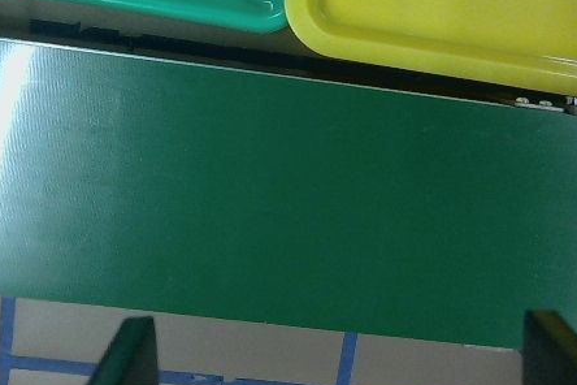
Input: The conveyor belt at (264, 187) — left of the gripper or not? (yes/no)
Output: yes
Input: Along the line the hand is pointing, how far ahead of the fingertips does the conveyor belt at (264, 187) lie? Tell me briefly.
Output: To be level with the conveyor belt at (264, 187), the gripper must still advance 197mm.
